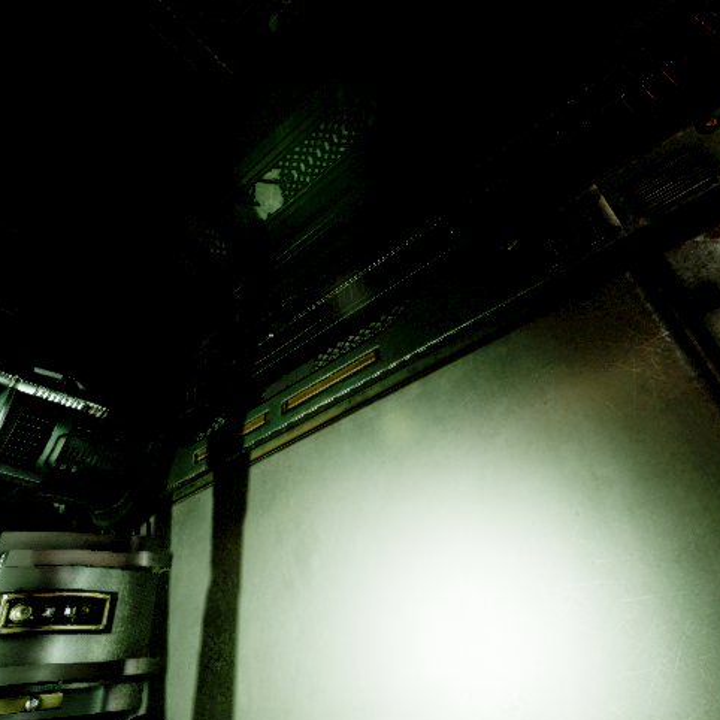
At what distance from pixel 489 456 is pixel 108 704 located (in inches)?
84.3

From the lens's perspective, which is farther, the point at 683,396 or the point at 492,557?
the point at 492,557

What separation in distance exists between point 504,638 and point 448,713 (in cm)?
29

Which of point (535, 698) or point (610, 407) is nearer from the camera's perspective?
point (535, 698)

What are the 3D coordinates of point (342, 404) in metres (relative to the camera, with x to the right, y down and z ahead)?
(-0.08, 0.22, 2.31)

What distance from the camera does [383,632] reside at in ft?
5.48

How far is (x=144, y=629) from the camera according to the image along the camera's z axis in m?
2.50

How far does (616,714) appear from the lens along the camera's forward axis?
1.17 metres

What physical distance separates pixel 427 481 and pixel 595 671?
776 millimetres

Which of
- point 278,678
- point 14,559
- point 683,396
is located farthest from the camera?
point 14,559

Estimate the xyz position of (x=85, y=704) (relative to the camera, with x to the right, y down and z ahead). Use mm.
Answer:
(-1268, 1601, 2226)

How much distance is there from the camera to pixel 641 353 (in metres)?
1.50

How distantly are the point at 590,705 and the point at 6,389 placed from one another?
2848mm

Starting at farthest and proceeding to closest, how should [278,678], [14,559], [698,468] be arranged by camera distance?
[14,559] → [278,678] → [698,468]

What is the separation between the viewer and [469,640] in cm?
147

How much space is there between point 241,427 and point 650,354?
2.03 meters

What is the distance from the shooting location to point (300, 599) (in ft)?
6.45

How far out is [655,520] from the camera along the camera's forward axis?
4.23 feet

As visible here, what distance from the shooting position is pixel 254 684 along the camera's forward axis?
6.35ft

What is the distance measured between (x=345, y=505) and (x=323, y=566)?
26cm

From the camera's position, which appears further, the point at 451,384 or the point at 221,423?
the point at 221,423

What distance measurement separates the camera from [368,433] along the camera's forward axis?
6.95 ft

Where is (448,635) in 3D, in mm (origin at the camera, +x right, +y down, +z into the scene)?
(289, 895, 1518)
